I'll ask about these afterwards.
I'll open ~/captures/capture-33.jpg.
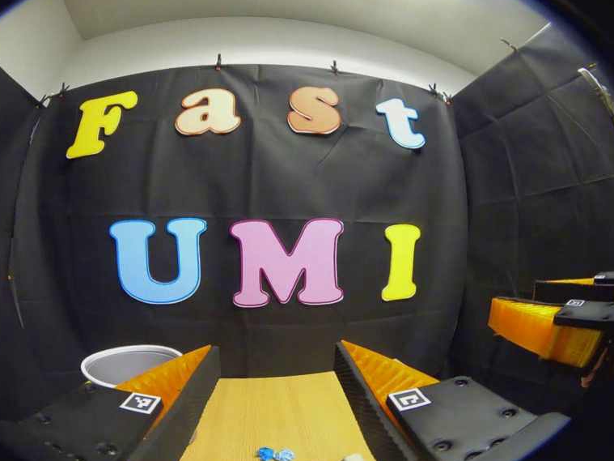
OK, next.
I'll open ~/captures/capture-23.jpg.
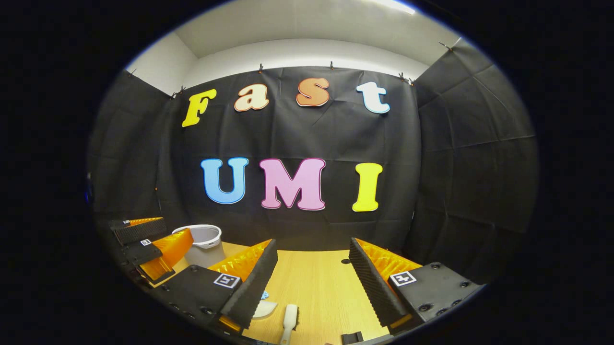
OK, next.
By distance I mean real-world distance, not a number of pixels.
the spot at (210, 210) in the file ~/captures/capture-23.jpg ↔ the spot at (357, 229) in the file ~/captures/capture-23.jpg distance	83 cm.
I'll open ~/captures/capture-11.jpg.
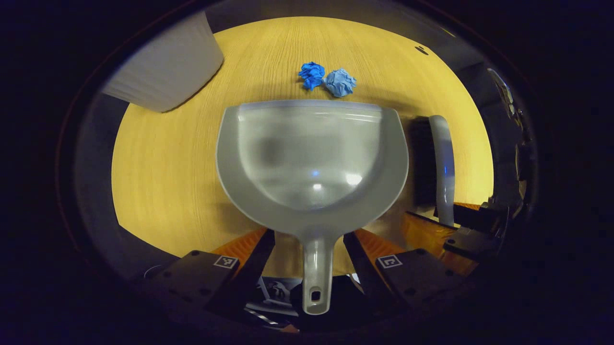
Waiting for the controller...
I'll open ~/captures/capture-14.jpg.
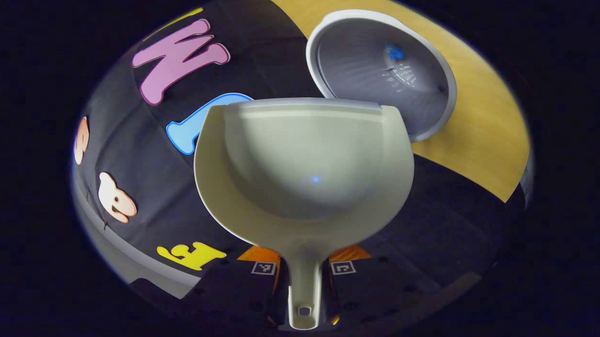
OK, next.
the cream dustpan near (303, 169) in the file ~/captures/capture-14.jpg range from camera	14 cm.
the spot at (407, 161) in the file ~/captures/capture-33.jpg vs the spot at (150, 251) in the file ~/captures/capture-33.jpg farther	The spot at (407, 161) in the file ~/captures/capture-33.jpg.
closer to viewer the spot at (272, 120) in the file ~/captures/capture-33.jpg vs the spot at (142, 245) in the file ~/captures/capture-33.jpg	The spot at (142, 245) in the file ~/captures/capture-33.jpg.
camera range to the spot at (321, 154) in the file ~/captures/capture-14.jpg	13 cm.
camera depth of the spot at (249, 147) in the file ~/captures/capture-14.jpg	13 cm.
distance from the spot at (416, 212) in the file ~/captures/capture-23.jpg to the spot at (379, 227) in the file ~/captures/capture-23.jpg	23 cm.
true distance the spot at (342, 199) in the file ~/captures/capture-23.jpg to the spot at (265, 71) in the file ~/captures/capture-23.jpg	95 cm.
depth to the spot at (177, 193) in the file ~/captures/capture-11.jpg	17 cm.
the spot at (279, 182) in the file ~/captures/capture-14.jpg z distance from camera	14 cm.
